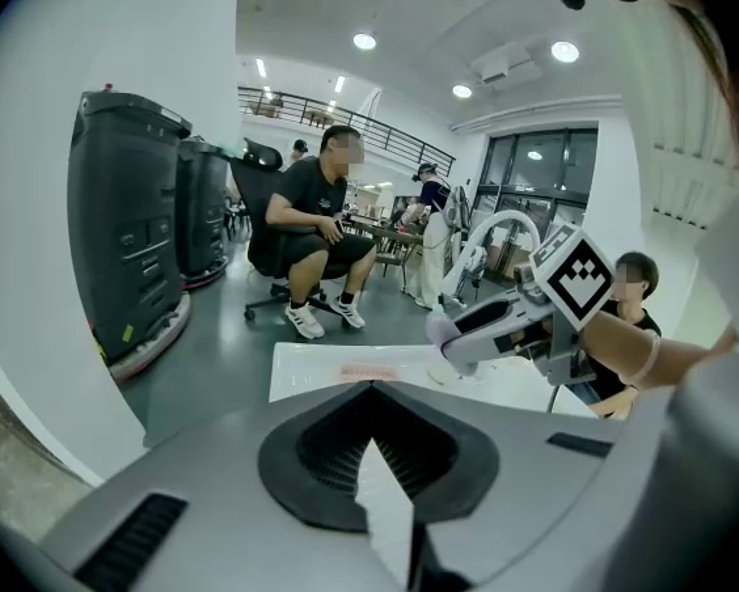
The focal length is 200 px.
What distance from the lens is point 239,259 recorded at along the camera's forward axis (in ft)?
6.130

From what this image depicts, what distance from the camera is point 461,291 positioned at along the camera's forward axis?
114.84 inches

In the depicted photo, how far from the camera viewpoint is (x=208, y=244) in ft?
3.937

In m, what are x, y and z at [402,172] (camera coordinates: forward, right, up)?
(5.292, 1.025, 3.732)

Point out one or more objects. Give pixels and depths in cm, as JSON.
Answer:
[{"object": "bar", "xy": [440, 326], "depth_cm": 21.8}]

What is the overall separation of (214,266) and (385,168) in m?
5.457

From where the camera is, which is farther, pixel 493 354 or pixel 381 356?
pixel 381 356

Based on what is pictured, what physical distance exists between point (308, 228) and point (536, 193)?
5.751 meters

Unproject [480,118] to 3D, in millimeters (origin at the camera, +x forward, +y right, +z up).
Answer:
(3987, 3225, 5041)

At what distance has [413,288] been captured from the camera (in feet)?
7.468

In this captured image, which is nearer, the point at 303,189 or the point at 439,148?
the point at 303,189

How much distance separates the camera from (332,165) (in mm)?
851

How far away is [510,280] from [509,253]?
0.739m

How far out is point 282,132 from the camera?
13.131 ft

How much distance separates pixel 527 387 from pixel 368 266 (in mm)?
965

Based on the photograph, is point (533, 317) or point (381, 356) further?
point (381, 356)

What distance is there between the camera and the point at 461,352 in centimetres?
19.9

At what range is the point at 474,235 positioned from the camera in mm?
289
